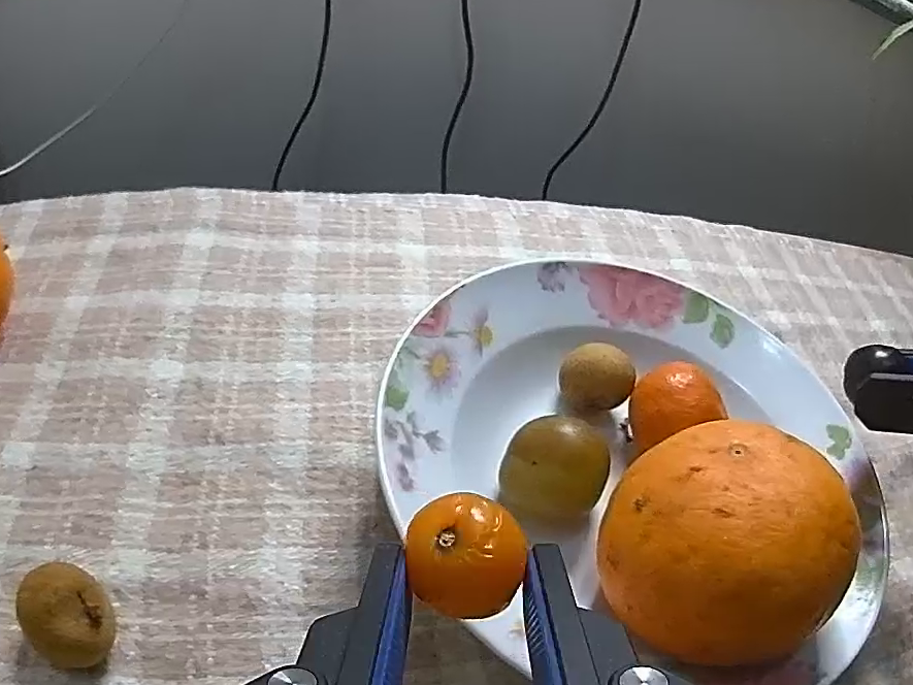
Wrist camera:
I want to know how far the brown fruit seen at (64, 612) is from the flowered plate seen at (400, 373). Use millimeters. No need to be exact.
118 millimeters

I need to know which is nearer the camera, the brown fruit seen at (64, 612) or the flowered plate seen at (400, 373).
the brown fruit

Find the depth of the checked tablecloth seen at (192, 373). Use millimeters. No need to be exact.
214 millimeters

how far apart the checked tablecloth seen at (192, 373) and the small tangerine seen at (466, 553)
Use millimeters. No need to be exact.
149 millimeters

